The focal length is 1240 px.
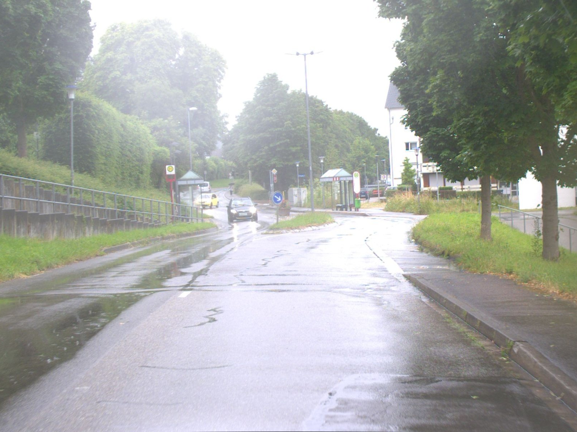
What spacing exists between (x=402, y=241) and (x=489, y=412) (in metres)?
27.2

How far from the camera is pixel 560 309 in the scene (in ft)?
46.2

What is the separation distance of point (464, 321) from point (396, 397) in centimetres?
581

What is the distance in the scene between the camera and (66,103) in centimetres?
4711

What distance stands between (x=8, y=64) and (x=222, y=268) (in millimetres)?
17107

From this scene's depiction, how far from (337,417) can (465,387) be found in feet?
5.53

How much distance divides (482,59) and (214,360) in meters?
14.4

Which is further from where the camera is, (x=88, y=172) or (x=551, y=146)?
(x=88, y=172)

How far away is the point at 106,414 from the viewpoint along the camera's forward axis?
8276 millimetres

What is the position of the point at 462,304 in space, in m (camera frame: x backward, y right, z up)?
(-15.38, 2.16, -1.10)

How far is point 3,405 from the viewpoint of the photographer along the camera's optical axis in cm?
852

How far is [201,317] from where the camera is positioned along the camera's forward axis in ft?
46.4

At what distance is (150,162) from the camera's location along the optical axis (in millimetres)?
70593

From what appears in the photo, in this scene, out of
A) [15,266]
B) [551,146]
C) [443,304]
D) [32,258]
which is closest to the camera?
[443,304]

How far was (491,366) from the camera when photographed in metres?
10.6

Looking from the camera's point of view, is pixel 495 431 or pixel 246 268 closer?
pixel 495 431

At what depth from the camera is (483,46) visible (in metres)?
23.9

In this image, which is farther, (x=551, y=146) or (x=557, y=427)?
(x=551, y=146)

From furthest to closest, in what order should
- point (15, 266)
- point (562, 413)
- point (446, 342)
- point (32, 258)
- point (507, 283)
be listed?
point (32, 258) > point (15, 266) > point (507, 283) > point (446, 342) > point (562, 413)

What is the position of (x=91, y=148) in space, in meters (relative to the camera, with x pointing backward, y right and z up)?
(-54.16, -8.66, 2.95)

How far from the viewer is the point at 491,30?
23.3 meters

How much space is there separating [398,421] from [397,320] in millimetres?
5726

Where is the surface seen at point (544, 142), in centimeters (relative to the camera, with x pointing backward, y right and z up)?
(-2648, 549, 157)
